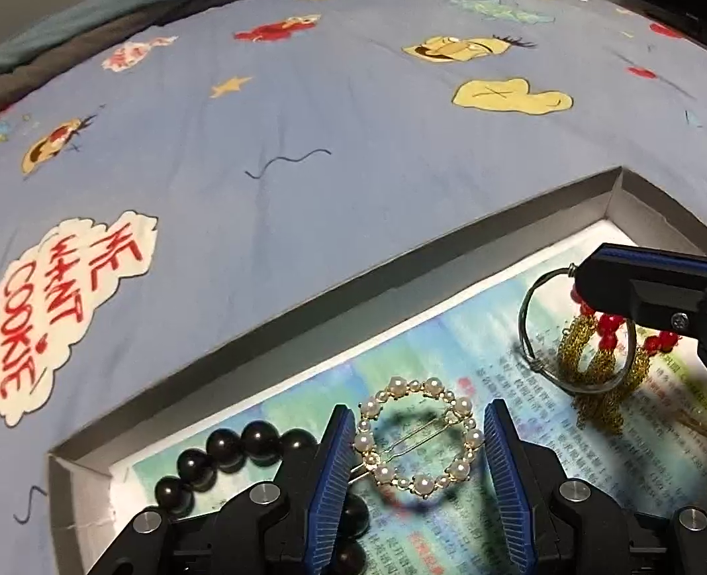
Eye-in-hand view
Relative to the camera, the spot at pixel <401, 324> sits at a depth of 6.5 in.
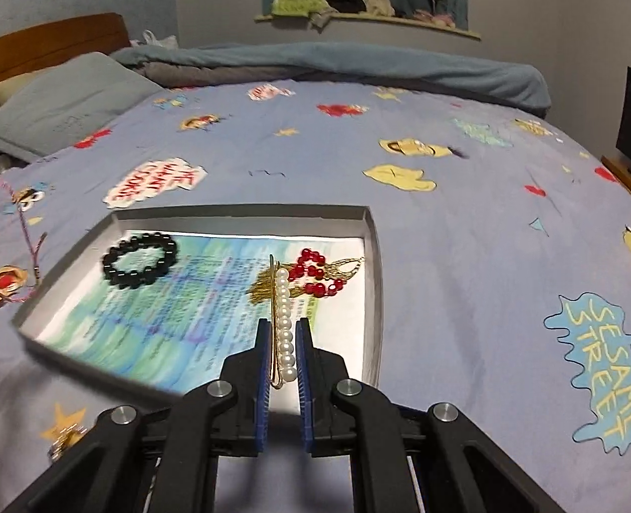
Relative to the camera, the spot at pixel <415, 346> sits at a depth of 7.9 in.
